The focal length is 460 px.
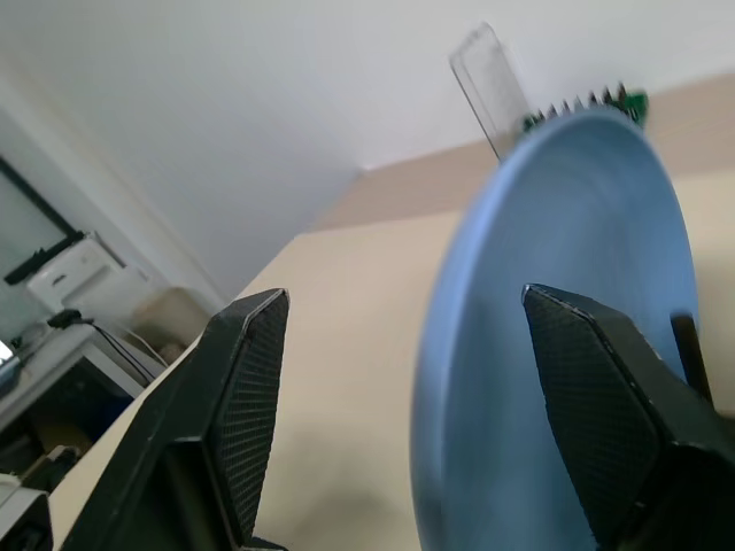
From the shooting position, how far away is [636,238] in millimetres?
188

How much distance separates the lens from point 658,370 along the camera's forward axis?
0.213ft

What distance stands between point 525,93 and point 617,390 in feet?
2.081

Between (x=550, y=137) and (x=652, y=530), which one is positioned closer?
(x=652, y=530)

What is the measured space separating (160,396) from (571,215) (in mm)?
139

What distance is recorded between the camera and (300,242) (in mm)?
799

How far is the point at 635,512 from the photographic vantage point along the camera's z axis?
6.3 centimetres

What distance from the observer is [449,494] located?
0.090 meters

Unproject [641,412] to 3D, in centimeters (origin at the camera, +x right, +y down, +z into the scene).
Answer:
(3.8, 1.9, 6.1)

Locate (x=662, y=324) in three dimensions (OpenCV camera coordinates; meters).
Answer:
(0.135, 0.022, 0.203)

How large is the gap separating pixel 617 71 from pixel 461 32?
201mm

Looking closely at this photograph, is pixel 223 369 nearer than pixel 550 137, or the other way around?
pixel 223 369

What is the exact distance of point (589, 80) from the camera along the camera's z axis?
0.565 metres

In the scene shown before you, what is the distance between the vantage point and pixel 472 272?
0.099 meters

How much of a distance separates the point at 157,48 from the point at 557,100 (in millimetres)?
747

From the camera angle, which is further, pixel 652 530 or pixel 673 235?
pixel 673 235

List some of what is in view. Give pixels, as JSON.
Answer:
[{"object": "blue plate", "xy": [505, 333]}]

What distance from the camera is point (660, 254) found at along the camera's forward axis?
198mm
